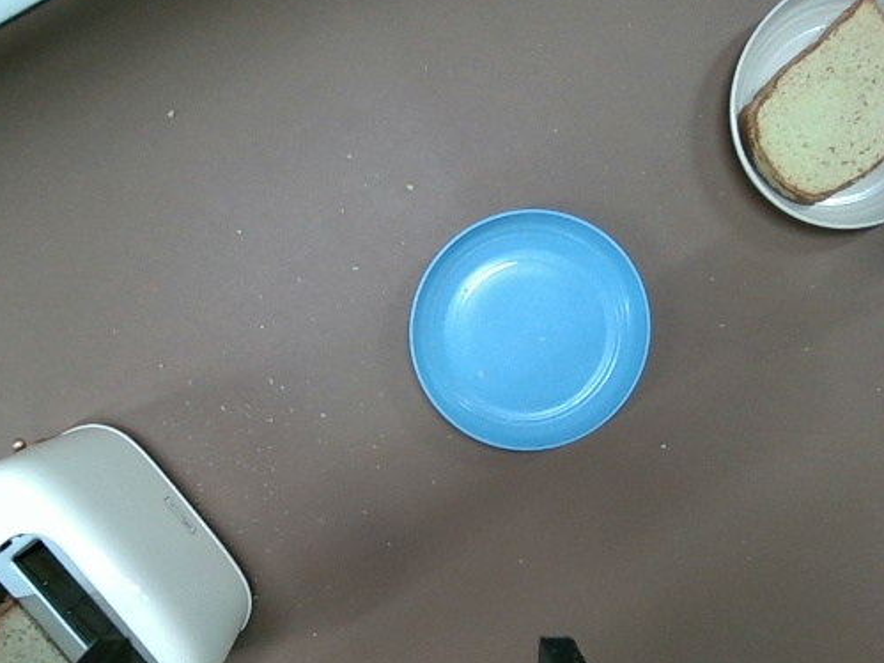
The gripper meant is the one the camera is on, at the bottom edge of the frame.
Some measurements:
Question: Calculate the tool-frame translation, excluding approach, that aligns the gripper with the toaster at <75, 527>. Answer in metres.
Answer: 0.192 metres to the left, 0.052 metres down

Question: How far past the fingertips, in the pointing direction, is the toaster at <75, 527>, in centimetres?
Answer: 28.3 centimetres

